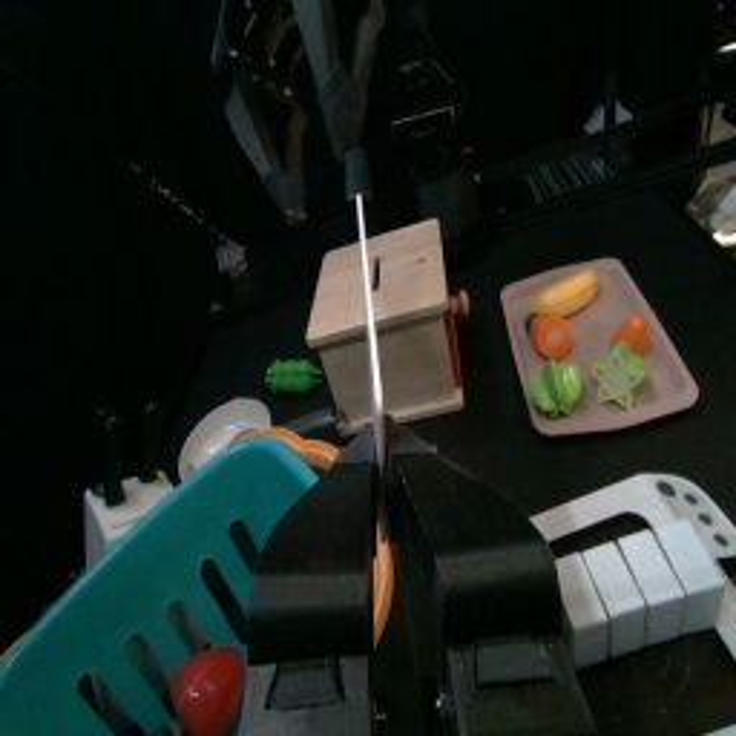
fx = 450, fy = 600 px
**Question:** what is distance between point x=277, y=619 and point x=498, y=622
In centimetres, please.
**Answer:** About 3.5 cm

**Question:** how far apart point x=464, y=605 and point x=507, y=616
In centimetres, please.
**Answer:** About 0.7 cm

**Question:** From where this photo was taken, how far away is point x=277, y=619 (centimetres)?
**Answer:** About 7.0 cm

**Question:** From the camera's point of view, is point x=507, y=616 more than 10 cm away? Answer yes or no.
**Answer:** No

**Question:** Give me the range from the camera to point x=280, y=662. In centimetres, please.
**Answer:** About 7.0 cm

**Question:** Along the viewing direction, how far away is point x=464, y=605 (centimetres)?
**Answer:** About 7.1 cm

